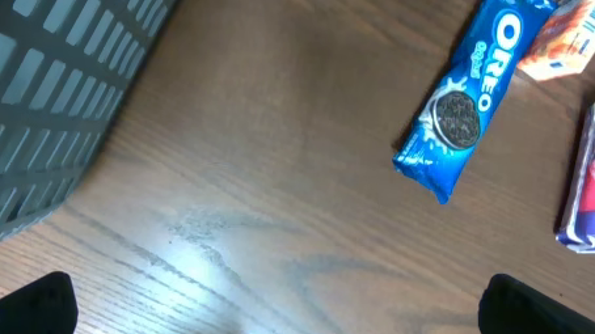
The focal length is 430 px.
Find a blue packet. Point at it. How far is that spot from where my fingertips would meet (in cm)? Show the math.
Where the fingertips would meet: at (271, 297), depth ≈ 9.5 cm
Blue packet: at (451, 122), depth ≈ 34.4 cm
Forward = object depth - fingertip depth = 34.4 - 9.5 = 24.9 cm
Right of the fingertips ≈ 14.3 cm
Down from the fingertips ≈ -5.4 cm
Distance = √(forward² + right² + down²) = √(24.9² + 14.3² + (-5.4)²) = 29.2 cm
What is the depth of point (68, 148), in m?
0.287
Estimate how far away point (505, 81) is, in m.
0.351
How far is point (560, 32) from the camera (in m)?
0.333
